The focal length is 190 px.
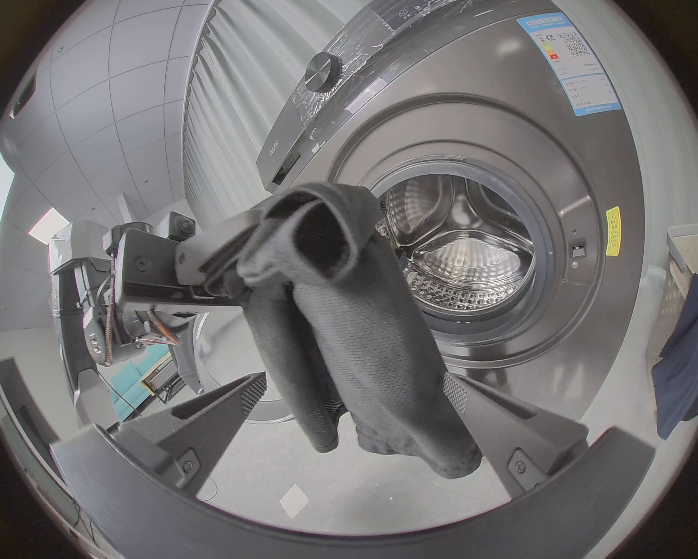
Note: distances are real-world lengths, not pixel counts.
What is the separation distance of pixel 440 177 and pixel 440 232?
0.531ft

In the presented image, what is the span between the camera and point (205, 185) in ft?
6.533

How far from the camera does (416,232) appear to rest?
574 millimetres

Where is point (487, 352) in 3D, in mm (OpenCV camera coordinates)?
(250, 135, 283)

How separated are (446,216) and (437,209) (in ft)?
0.103

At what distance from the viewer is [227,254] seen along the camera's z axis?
9.8 cm

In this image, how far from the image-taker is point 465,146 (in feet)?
0.530

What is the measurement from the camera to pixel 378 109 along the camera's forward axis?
7.07 inches

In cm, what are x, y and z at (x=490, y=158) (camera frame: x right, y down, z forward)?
(15.1, -12.9, 15.1)

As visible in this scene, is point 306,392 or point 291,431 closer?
point 306,392

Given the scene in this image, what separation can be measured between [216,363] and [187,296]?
1.079 feet

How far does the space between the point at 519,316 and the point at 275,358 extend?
1.019 ft

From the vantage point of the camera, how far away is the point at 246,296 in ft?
0.358

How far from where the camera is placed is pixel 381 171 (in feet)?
0.795

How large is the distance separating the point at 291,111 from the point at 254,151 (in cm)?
115.1

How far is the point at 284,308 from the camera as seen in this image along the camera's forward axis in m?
0.107

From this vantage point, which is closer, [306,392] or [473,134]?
[306,392]

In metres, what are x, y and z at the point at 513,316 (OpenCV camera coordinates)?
(0.245, 0.057, 0.224)

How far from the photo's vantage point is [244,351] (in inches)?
13.73

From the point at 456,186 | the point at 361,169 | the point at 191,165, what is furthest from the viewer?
the point at 191,165

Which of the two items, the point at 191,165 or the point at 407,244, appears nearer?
the point at 407,244

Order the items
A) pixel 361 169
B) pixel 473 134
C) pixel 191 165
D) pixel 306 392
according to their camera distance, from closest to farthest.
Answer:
pixel 306 392 < pixel 473 134 < pixel 361 169 < pixel 191 165

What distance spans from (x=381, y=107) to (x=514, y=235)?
1.469ft
